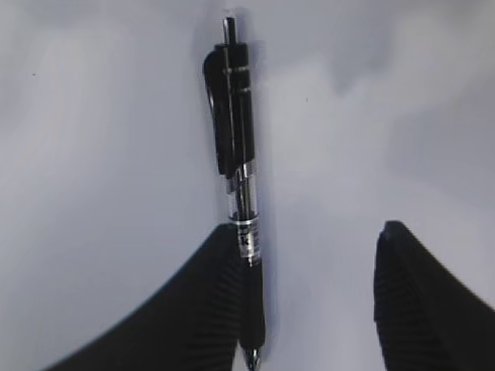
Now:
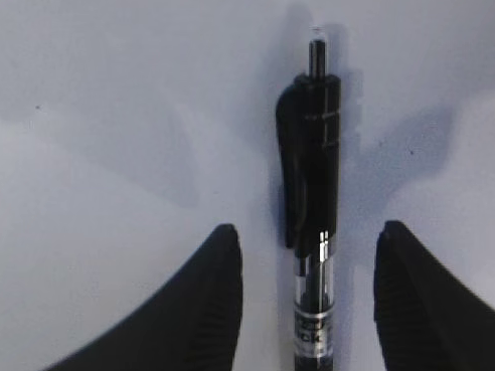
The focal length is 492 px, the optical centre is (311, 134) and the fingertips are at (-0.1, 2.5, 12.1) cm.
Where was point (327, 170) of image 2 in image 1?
[242, 108]
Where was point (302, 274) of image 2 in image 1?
[232, 192]
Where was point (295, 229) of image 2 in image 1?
[224, 158]
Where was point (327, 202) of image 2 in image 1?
[244, 132]
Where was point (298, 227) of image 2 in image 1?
[226, 156]
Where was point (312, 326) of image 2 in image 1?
[241, 231]
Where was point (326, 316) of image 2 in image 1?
[252, 223]
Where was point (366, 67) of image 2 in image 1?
[268, 37]
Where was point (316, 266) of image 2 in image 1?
[241, 183]
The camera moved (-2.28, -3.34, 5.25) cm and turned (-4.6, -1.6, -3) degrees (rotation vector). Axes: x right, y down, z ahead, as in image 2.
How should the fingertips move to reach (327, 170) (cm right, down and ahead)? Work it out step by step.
Match in image 1: (242, 108)
Lens distortion: small
Corrected for the turn = (242, 108) rotated by (4.6, 1.6, 3) degrees = (258, 65)
Shift in y = 65 − 170 = -105 px
Pixels from centre = 65 − 134 = -69 px
Depth = (focal length × move down − pixels from centre × move ahead) ÷ shift = (492 × (-3.34) − (-69) × 5.25) ÷ (-105) = (-1643.28 − (-362.25)) ÷ (-105) = -1281.03 ÷ (-105) = 12.2 cm
Right of the camera = (x − centre x) × depth ÷ focal length = (327 − 311) × 12.2 ÷ 492 = 0.4 cm
Down from the camera = (y − centre y) × depth ÷ focal length = (170 − 134) × 12.2 ÷ 492 = 0.9 cm
Offset = (right, down, depth) − fingertips = (0.4, 0.9, 12.2) − (-0.1, 2.5, 12.1) = (0.5, -1.6, 0.1) cm
Between the fingers? maybe
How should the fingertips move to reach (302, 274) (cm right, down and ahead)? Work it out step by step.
Match in image 1: (232, 192)
Lens distortion: small
Corrected for the turn = (232, 192) rotated by (4.6, 1.6, 3) degrees = (245, 148)
Shift in y = 148 − 274 = -126 px
Pixels from centre = 148 − 134 = 14 px
Depth = (focal length × move down − pixels from centre × move ahead) ÷ shift = (492 × (-3.34) − 14 × 5.25) ÷ (-126) = (-1643.28 − 73.5) ÷ (-126) = -1716.78 ÷ (-126) = 13.6 cm
Right of the camera = (x − centre x) × depth ÷ focal length = (302 − 311) × 13.6 ÷ 492 = -0.2 cm
Down from the camera = (y − centre y) × depth ÷ focal length = (274 − 134) × 13.6 ÷ 492 = 3.9 cm
Offset = (right, down, depth) − fingertips = (-0.2, 3.9, 13.6) − (-0.1, 2.5, 12.1) = (-0.1, 1.4, 1.5) cm
Between the fingers? no
